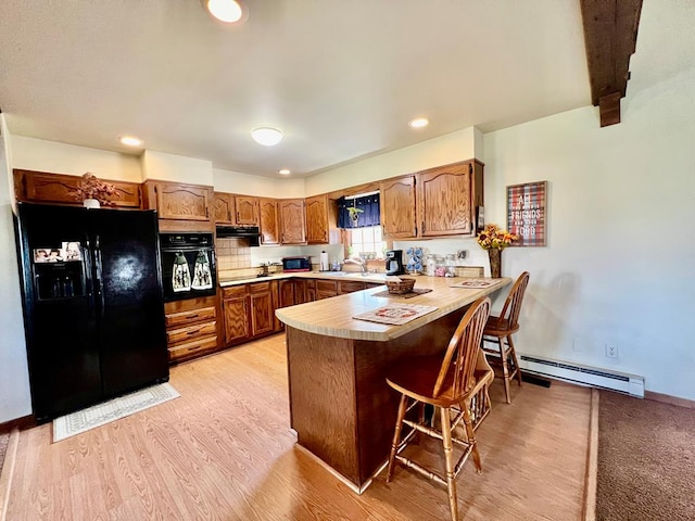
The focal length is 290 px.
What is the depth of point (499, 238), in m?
2.928
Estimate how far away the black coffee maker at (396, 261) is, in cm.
364.3
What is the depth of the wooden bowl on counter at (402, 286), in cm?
228.1
